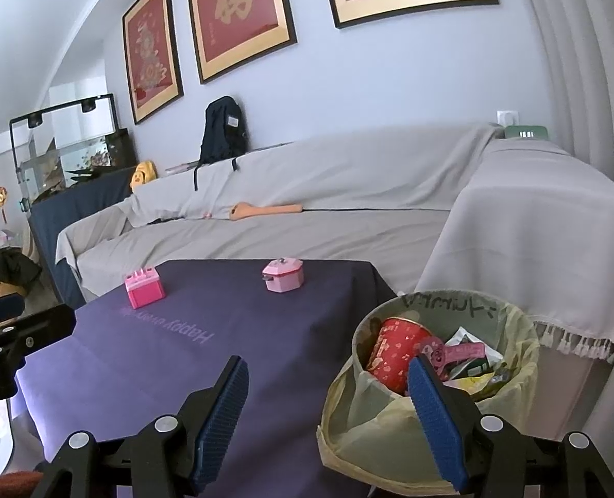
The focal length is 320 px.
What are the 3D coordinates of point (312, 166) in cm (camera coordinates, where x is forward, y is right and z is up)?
(123.0, 1.9, 32.4)

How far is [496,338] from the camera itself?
0.344 metres

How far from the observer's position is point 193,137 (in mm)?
1881

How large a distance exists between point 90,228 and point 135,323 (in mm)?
1809

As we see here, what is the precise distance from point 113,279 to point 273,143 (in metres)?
1.020

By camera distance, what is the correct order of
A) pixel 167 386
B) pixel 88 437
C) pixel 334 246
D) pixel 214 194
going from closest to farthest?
pixel 88 437 → pixel 167 386 → pixel 334 246 → pixel 214 194

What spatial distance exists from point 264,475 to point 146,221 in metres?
2.111

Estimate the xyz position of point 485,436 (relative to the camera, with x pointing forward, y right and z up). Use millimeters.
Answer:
(62, 46, -47)

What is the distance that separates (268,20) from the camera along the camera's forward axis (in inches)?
51.31

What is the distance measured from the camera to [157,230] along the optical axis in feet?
5.089

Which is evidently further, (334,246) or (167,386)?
(334,246)

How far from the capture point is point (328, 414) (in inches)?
11.59

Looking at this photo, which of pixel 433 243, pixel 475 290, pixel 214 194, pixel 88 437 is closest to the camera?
pixel 88 437

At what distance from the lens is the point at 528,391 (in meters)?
0.223

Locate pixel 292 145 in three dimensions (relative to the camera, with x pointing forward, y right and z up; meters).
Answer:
(1.269, -0.064, 0.428)

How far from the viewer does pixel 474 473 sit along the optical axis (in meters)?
0.054

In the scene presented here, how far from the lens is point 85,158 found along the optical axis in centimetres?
211.6

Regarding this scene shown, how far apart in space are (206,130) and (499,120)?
145.5 centimetres

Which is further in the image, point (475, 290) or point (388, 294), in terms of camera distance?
point (388, 294)

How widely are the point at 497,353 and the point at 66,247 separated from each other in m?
2.292

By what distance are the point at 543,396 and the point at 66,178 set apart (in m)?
2.937

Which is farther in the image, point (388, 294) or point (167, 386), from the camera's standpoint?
point (388, 294)

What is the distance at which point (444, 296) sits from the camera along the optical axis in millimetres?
402
